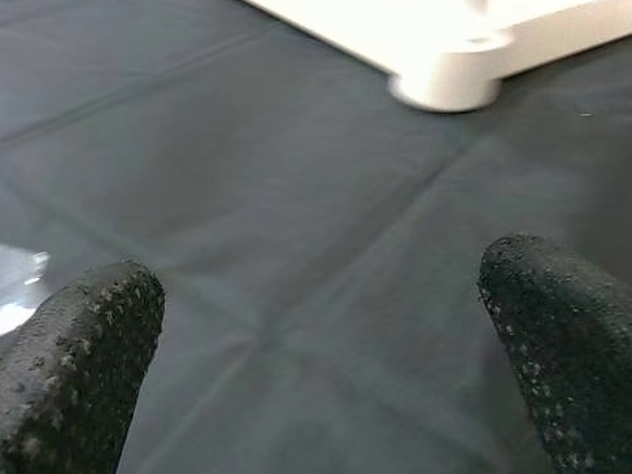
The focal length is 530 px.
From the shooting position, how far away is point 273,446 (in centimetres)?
16.0

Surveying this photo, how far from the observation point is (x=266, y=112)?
0.310 metres

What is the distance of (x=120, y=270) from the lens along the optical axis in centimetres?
8.8

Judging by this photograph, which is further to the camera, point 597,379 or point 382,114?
point 382,114

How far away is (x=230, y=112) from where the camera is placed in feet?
1.016

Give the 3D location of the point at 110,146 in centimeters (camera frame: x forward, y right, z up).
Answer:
(27.9, -11.0, 4.9)

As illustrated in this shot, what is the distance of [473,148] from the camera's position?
28.7cm

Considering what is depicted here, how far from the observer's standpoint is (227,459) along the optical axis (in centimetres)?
15.6

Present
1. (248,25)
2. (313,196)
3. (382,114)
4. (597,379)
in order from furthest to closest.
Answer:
(248,25)
(382,114)
(313,196)
(597,379)

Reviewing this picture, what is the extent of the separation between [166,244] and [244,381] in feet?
0.250

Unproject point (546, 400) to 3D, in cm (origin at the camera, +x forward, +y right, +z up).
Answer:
(8.2, 3.5, -2.5)

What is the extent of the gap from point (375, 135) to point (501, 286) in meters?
0.208

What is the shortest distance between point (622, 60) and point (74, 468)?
41.8 centimetres

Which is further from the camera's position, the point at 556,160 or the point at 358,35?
the point at 358,35

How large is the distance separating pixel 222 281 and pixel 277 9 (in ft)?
0.906

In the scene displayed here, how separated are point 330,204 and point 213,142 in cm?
8.1

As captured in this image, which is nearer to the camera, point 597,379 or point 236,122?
point 597,379

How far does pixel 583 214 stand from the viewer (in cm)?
25.2

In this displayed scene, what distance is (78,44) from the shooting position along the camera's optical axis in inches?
14.86

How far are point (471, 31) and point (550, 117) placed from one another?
0.225 ft

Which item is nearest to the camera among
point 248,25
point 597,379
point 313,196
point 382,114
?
point 597,379

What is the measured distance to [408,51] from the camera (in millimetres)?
311

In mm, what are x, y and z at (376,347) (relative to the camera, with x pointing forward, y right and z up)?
(191, 22, -39)
